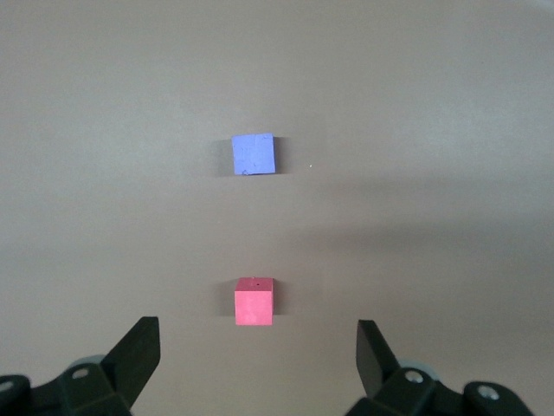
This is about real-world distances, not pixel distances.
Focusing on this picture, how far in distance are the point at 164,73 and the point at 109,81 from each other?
0.300 feet

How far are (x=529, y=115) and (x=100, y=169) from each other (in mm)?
722

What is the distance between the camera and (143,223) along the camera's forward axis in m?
0.579

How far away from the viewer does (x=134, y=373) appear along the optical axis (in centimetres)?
12.5

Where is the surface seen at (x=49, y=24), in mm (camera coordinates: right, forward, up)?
(-368, 533, 299)

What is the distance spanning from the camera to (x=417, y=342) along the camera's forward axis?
0.609m

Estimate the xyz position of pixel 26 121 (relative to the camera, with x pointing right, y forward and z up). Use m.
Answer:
(-0.423, 0.555, 0.150)

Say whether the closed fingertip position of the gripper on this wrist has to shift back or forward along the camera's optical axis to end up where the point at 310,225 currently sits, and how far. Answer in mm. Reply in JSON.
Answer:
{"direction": "forward", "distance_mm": 414}

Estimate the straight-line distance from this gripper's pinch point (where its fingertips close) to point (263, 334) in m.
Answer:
0.473

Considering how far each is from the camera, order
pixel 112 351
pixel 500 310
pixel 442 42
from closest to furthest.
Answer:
pixel 112 351 → pixel 442 42 → pixel 500 310

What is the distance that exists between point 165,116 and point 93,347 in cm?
44.2

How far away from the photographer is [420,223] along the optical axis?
1.894 ft

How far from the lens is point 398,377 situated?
106 mm

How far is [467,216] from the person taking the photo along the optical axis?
0.575m

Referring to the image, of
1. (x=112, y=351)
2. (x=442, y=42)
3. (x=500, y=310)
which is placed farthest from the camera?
(x=500, y=310)

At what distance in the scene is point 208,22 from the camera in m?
0.532

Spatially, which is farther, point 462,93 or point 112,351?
point 462,93

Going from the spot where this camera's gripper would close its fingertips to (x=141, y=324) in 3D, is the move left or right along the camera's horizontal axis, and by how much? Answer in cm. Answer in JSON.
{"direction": "left", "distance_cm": 4.7}

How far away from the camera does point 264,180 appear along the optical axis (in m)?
0.568

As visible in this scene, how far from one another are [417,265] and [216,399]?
44.7 centimetres

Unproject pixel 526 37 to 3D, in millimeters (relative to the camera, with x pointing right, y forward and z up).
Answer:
(395, 533, 278)

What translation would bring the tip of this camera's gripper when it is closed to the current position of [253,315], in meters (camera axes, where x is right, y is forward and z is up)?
(-0.033, 0.382, -0.106)

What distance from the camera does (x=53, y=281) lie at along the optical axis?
59.6cm

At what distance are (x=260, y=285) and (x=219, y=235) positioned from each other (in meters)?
0.111

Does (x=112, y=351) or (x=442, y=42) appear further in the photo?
(x=442, y=42)

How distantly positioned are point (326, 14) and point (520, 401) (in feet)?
1.866
